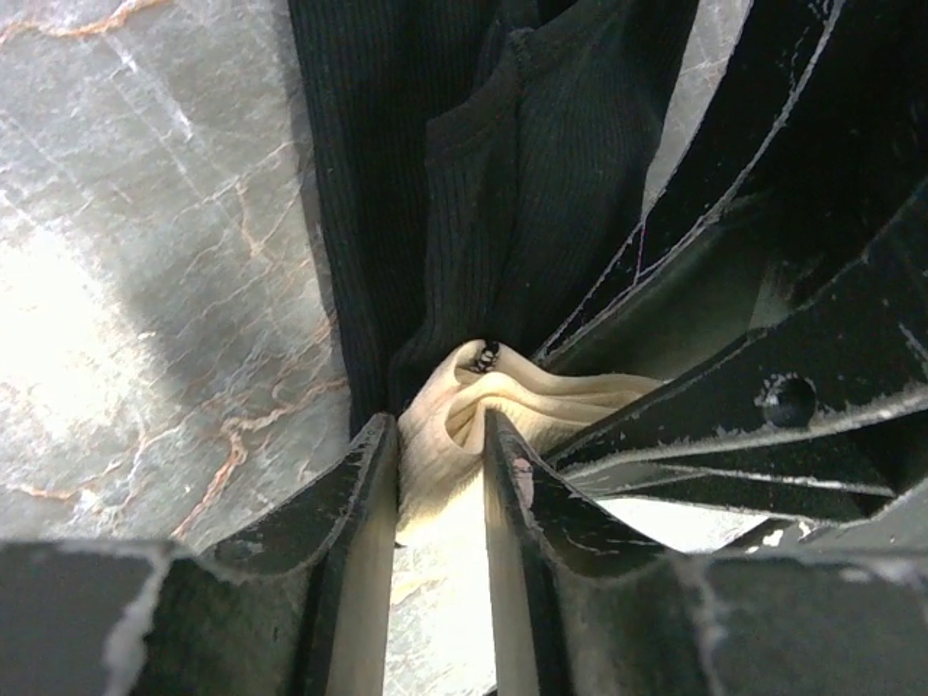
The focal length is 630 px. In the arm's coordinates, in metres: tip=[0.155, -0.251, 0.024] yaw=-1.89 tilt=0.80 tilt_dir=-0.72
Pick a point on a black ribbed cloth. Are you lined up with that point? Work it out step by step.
Black ribbed cloth: pixel (486, 105)
Where the gripper would land if lowered vertically: (439, 428)
Error right in the picture ≈ 0.009 m
Error up in the picture ≈ 0.074 m
Picture right, in the arm's axes = (cos(yaw), sin(yaw)) = (cos(-1.89), sin(-1.89)) = (-0.314, -0.949)
Picture up, in the arm's axes = (-sin(yaw), cos(yaw)) = (0.949, -0.314)
Move = error right * picture right + error up * picture up = 0.009 * (-0.314, -0.949) + 0.074 * (0.949, -0.314) = (0.067, -0.032) m
Target = tip + move = (0.155, -0.251) + (0.067, -0.032) = (0.222, -0.283) m
Distance to move = sqrt(0.067^2 + (-0.032)^2) = 0.074 m
Lined up (within 0.02 m)? 0.074 >= 0.02, so no
